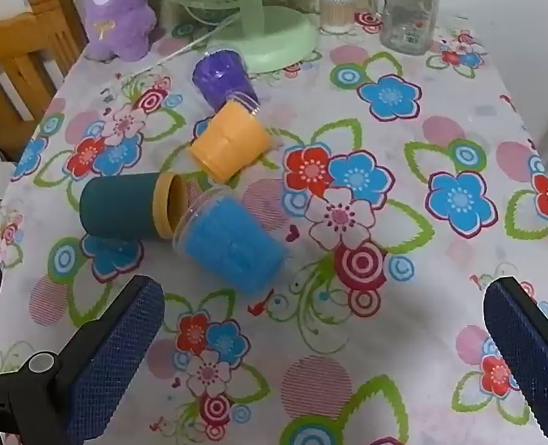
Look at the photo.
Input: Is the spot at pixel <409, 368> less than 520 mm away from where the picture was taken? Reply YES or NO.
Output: YES
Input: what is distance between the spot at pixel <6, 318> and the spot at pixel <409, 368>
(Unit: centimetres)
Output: about 43.2 cm
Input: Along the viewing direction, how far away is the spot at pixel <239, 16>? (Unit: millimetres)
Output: about 518 mm
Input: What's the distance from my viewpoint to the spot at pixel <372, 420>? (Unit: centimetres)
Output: about 28.5 cm
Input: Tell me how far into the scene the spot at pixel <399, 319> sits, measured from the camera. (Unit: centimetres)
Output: about 32.6 cm
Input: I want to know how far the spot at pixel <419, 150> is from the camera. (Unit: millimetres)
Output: about 419 mm
